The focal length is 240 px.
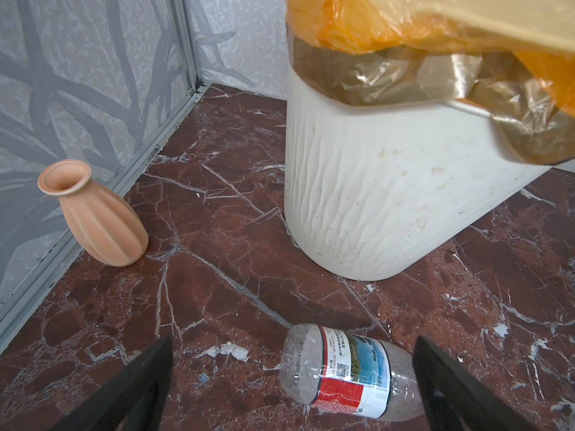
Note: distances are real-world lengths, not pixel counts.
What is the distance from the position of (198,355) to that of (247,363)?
0.176ft

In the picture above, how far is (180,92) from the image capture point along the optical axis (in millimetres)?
565

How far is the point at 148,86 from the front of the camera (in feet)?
1.532

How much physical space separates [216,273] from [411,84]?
27.8 centimetres

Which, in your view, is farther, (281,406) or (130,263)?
(130,263)

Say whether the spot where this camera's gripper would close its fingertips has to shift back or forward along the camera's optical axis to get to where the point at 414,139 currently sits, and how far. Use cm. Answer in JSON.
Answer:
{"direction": "forward", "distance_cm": 4.6}

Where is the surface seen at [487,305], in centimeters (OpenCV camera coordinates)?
(27.1, 11.5, 32.3)

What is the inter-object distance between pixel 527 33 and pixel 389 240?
0.162 metres

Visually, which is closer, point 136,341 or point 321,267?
point 136,341

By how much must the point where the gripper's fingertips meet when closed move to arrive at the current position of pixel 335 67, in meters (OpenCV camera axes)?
(0.026, -0.126, 0.038)

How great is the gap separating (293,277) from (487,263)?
11.67 inches

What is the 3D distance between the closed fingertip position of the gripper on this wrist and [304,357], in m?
0.129

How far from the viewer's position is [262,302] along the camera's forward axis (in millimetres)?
297

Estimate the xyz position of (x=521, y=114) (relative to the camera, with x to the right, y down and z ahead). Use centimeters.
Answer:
(11.3, -4.5, 11.4)

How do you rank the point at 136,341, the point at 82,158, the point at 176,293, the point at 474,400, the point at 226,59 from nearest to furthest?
the point at 474,400
the point at 136,341
the point at 176,293
the point at 82,158
the point at 226,59

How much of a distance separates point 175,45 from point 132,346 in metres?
0.527

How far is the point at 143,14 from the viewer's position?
1.373ft

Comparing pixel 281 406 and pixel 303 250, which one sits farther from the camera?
pixel 303 250

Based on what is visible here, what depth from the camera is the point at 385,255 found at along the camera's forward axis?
0.253 m

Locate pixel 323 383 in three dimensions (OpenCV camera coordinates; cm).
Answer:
(3.0, 13.0, 19.9)

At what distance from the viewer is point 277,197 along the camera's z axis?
38.9 cm

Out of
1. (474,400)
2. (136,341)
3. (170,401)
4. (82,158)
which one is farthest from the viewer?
(82,158)

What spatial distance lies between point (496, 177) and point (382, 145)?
74 millimetres

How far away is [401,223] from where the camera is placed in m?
0.202

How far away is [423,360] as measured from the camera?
8.5 cm

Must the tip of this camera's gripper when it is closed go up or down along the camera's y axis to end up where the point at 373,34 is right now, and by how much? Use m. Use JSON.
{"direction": "up", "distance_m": 0.127}

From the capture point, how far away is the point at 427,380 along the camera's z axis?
83mm
